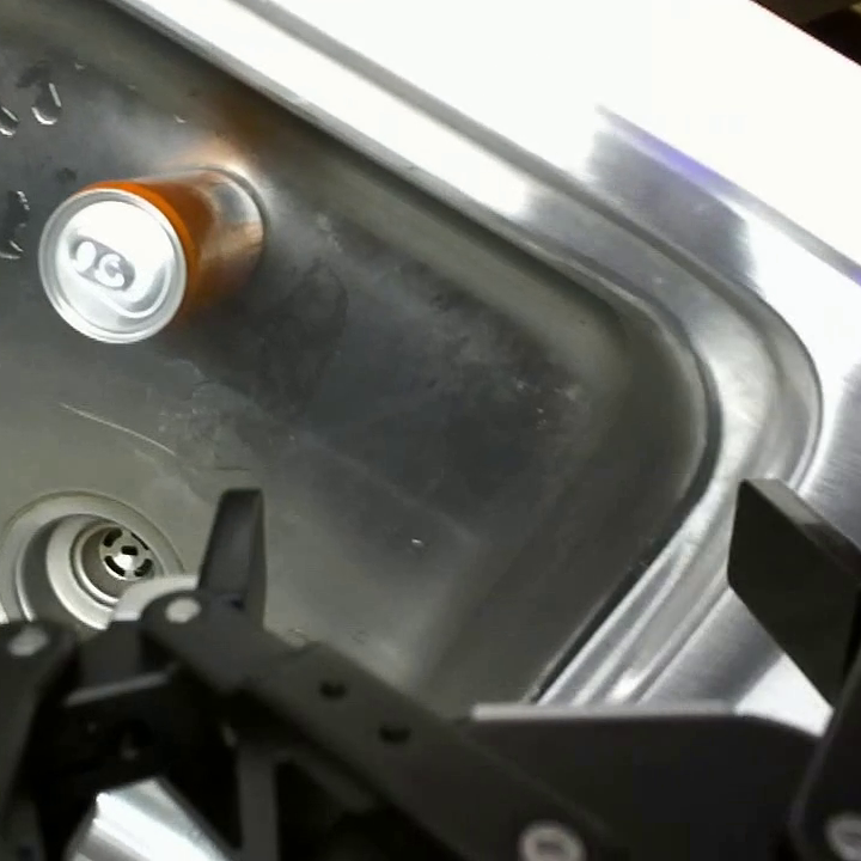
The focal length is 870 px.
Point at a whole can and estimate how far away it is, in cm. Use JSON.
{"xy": [214, 238], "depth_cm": 32.6}
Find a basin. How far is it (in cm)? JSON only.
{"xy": [400, 358], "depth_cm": 40.3}
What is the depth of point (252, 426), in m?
0.429
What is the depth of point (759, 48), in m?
0.231
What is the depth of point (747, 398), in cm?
26.2
